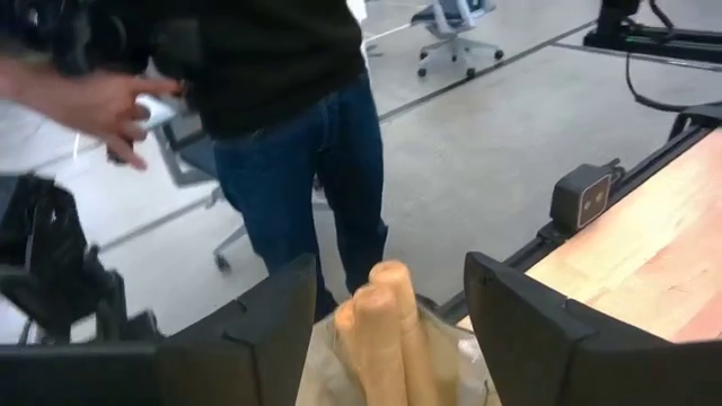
> Distance, the spot at pixel (x=306, y=334) to the spot at pixel (x=659, y=128), in cm? Use a full sentence.
A string stretched from the spot at pixel (x=306, y=334) to the spot at pixel (x=659, y=128) would measure 232 centimetres.
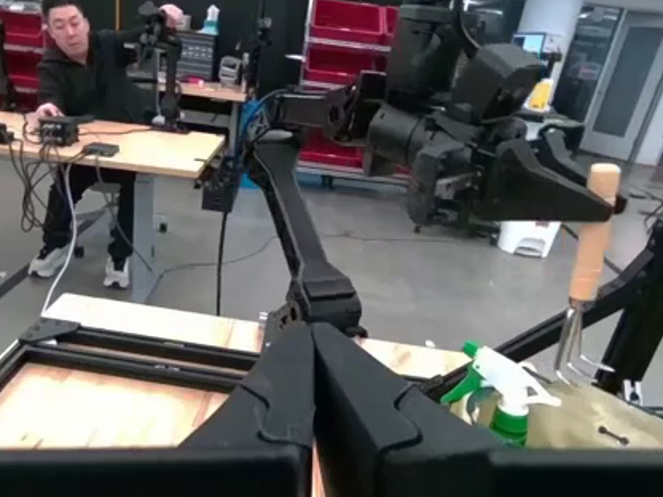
> Distance, the spot at pixel (x=461, y=195) to the spot at pixel (x=91, y=301), in cm? Use a full sentence.
A string stretched from the spot at pixel (x=461, y=195) to the spot at pixel (x=91, y=301) would measure 62 centimetres.
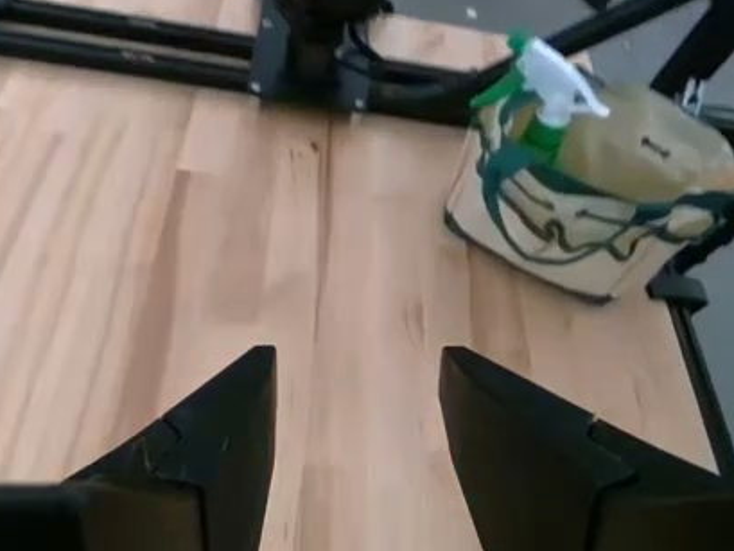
> Distance, the spot at pixel (x=693, y=467) to the spot at pixel (x=83, y=69), in cm? Use a full sentence.
A string stretched from the spot at pixel (x=693, y=467) to the spot at pixel (x=83, y=69) would measure 64 centimetres.
